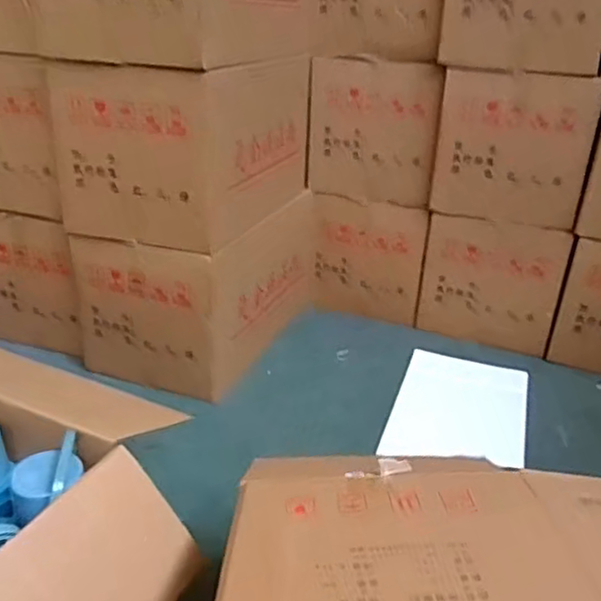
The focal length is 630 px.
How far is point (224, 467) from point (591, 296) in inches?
42.85

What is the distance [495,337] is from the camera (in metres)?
1.878

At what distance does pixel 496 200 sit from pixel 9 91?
4.165ft

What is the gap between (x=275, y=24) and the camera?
149.4 cm

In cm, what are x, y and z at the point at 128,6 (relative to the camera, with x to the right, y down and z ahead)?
(-34.4, -58.9, 125.5)

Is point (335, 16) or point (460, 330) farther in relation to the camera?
point (460, 330)

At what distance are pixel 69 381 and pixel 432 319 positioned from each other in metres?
1.184

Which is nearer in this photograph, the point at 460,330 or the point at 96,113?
the point at 96,113

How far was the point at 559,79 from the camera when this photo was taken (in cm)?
153.5

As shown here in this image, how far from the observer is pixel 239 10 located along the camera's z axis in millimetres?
1352

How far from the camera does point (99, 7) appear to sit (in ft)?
4.138

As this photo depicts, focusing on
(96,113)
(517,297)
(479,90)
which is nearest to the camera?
(96,113)

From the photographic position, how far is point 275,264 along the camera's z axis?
71.02 inches

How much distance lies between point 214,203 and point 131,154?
0.209 m

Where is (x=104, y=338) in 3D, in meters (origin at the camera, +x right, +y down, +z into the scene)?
(-0.503, 0.098, 1.615)

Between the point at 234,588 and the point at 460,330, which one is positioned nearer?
the point at 234,588

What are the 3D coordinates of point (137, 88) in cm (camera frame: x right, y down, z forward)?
(-33.8, -43.9, 130.1)

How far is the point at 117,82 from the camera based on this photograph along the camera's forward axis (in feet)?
4.293

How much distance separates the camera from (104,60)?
1.290m

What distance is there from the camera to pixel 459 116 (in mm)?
1674

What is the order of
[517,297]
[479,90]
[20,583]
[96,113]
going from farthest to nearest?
[517,297] > [479,90] > [96,113] > [20,583]

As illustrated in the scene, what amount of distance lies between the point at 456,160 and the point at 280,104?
50.6cm

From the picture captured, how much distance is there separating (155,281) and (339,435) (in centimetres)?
57.6
